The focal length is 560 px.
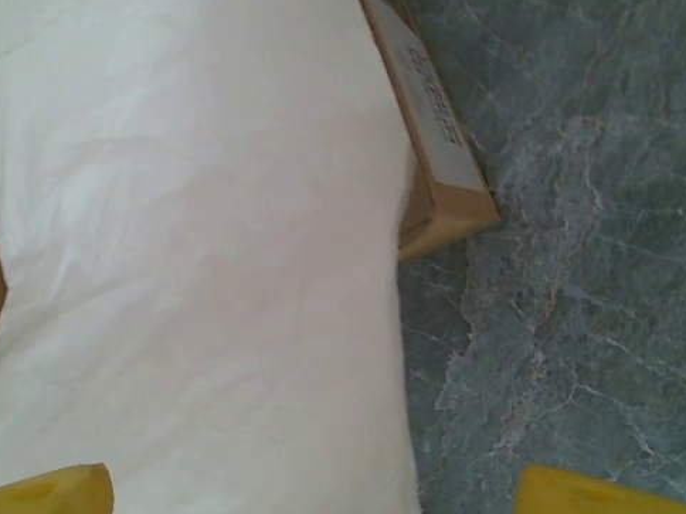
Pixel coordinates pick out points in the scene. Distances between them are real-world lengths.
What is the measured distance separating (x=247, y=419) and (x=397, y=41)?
0.096 metres

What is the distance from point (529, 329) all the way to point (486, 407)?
0.091 feet

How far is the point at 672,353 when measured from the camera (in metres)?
0.147

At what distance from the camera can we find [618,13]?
0.493ft

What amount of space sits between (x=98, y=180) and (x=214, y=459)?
4.97 inches

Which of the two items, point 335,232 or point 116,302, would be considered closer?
point 335,232

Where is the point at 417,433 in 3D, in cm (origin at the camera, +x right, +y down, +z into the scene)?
(2.4, 5.8, 18.1)

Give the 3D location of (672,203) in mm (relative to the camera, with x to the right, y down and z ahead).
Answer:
(84, -14, 146)

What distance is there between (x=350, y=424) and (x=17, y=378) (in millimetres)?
144

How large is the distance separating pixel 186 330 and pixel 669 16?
15.0 centimetres

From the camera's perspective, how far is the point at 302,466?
0.109m

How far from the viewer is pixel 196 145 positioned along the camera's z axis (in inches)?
7.14

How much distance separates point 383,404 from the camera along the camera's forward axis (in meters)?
0.103

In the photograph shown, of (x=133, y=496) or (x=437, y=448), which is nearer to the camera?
(x=133, y=496)

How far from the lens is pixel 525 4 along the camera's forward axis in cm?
16.0

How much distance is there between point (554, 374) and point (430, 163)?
7.9 cm

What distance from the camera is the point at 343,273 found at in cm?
12.2

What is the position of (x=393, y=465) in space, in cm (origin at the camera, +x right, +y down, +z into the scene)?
(0.9, 3.9, 10.2)

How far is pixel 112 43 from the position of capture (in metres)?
0.200

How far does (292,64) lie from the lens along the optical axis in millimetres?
163
